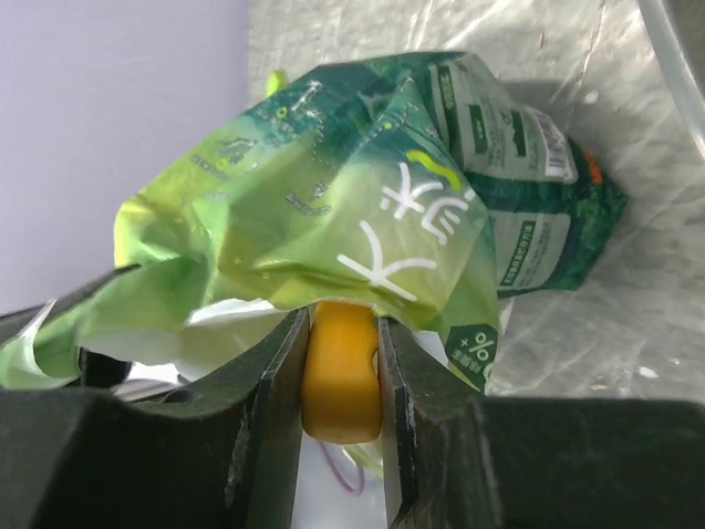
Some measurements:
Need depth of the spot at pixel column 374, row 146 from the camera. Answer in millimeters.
175
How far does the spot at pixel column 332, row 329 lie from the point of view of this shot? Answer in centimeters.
13.2
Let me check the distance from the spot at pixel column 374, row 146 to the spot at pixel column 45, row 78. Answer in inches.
22.2
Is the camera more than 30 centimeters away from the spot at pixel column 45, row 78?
yes
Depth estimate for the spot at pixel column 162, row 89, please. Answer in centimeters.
60.7
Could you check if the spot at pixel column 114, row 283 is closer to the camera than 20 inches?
yes
